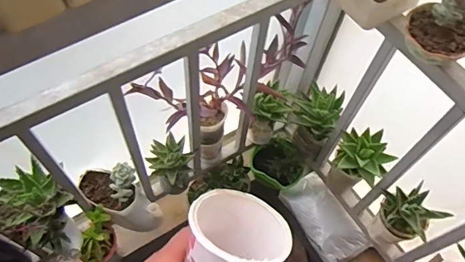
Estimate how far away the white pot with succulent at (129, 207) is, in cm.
87.9
